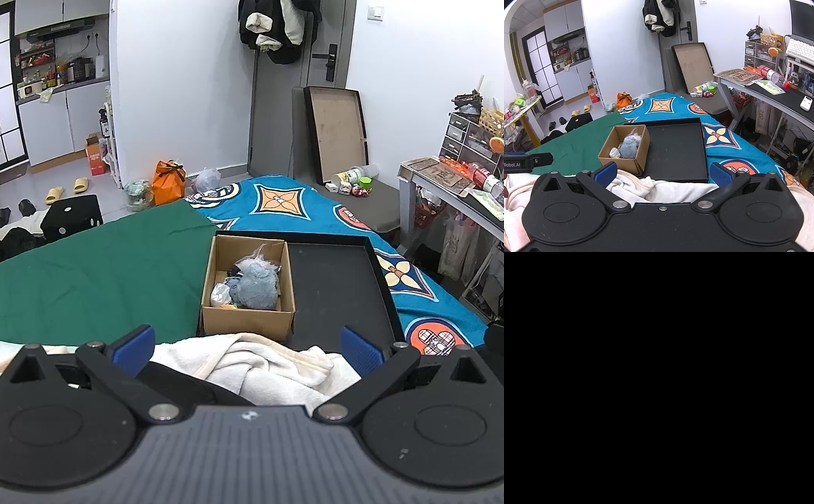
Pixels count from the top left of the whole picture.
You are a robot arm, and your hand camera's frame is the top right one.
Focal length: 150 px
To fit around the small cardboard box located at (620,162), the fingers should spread 6.7 inches.
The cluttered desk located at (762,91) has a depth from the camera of 17.3 inches.
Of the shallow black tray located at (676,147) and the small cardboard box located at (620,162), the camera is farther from the shallow black tray.
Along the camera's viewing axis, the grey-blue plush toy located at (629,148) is 20.1 inches out.
